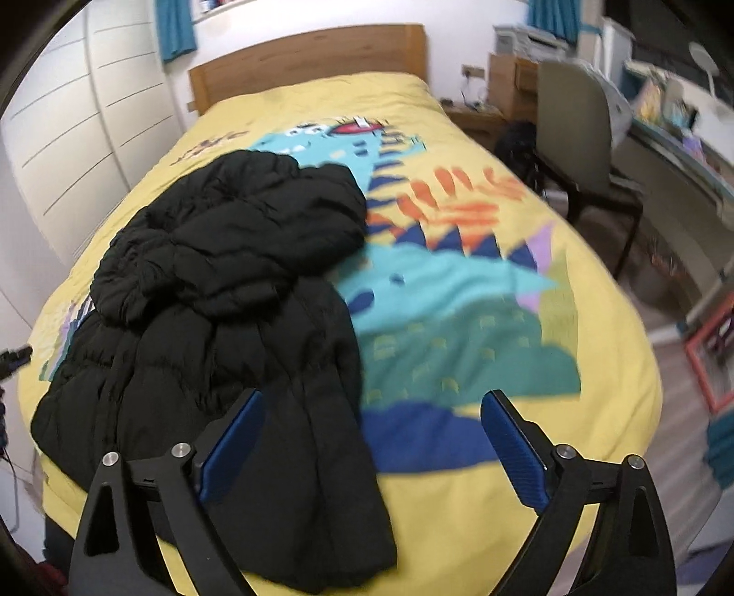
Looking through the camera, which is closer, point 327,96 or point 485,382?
point 485,382

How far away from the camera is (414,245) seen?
385 millimetres

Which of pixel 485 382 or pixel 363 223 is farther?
pixel 363 223

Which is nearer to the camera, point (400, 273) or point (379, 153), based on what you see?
point (400, 273)

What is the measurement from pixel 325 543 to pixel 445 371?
193 mm

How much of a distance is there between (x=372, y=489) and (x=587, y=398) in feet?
0.781

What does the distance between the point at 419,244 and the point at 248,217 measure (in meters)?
0.235

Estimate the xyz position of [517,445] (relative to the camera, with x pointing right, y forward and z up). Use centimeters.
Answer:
(4.7, 7.6, -4.4)

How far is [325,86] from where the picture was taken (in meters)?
1.170

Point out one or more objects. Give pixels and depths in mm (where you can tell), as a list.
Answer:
- printer (527,36)
- jacket (229,284): 279 mm
- cover (504,481)
- grey chair (578,137): 612 mm
- wooden headboard (312,55)

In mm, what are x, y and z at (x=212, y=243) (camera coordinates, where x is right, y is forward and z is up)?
(-193, 294, 83)

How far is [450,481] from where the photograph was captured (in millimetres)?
203

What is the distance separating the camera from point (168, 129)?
1296mm

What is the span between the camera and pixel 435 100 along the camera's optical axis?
117.7 cm

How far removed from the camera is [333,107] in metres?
1.039

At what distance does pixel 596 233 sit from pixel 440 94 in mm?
1319

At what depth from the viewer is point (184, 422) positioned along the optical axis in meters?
0.183

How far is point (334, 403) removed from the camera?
228 mm
